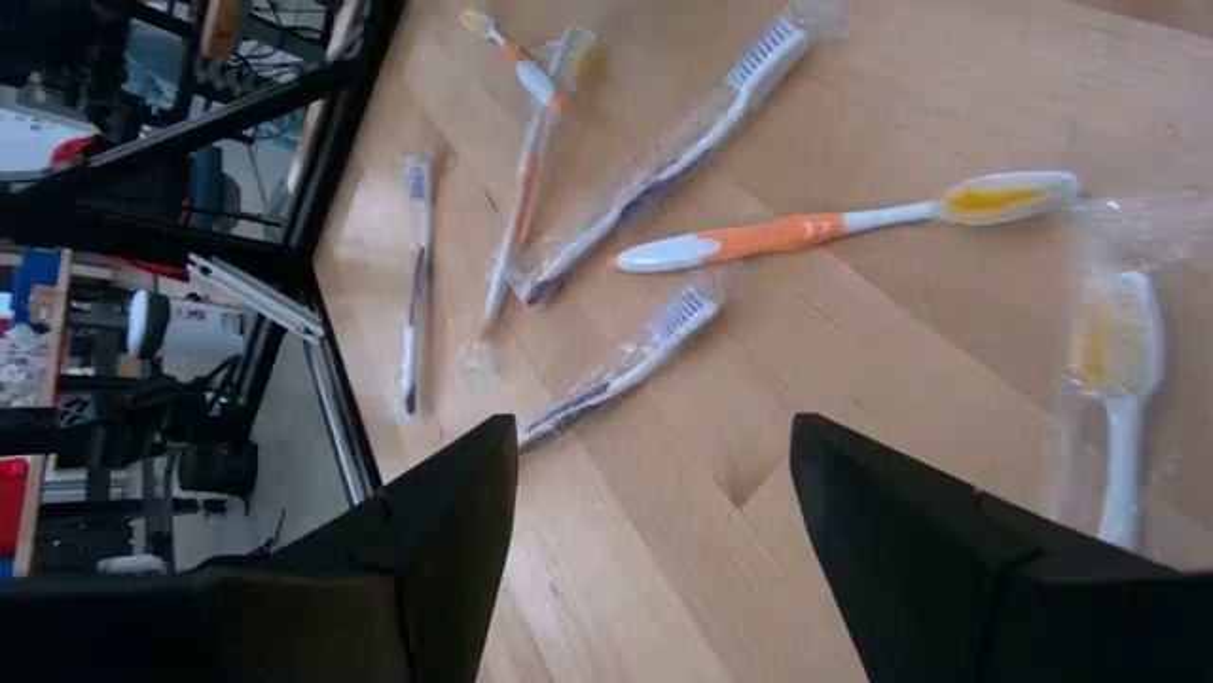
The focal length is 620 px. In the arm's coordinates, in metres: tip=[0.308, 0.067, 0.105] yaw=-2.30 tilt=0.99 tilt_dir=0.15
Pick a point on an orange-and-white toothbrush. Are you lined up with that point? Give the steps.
Orange-and-white toothbrush: pixel (999, 198)
Spot straight below the gripper: (933, 452)
Gap right in the picture ≈ 0.030 m
Gap up in the picture ≈ 0.067 m
Picture right, in the arm's axes = (cos(yaw), sin(yaw)) = (cos(-2.30), sin(-2.30)) = (-0.666, -0.746)
Picture up, in the arm's axes = (-sin(yaw), cos(yaw)) = (0.746, -0.666)
Move = gap right × picture right + gap up × picture up = 0.030 × (-0.666, -0.746) + 0.067 × (0.746, -0.666) = (0.030, -0.067) m
Target = tip + move = (0.308, 0.067) + (0.030, -0.067) = (0.338, 0.000) m
Distance to move = √(0.030² + (-0.067)²) = 0.073 m
Lined up (within 0.02 m)? 0.073 ≥ 0.02, so no
